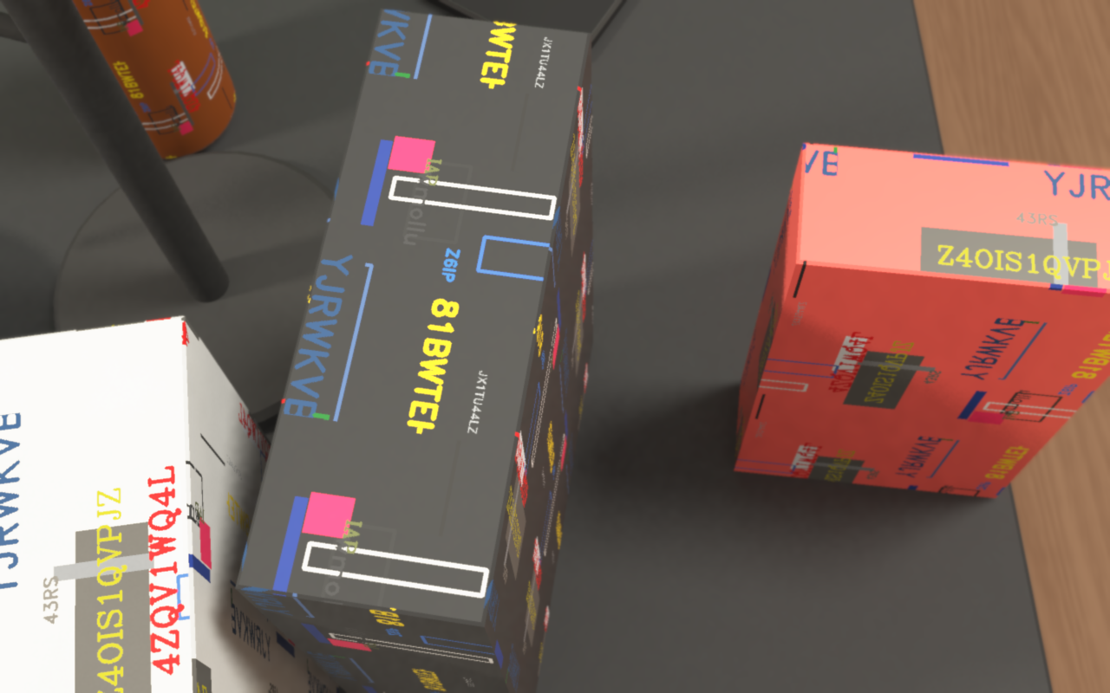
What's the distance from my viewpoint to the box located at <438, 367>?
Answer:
32.0 centimeters
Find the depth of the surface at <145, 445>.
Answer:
32.5 centimeters
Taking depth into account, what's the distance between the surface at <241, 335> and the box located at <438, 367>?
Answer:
23.3 centimeters
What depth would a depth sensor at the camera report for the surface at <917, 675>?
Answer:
49.0 centimeters
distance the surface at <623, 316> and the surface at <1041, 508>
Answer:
92.7 centimeters
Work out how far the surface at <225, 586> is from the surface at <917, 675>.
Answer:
26.3 centimeters
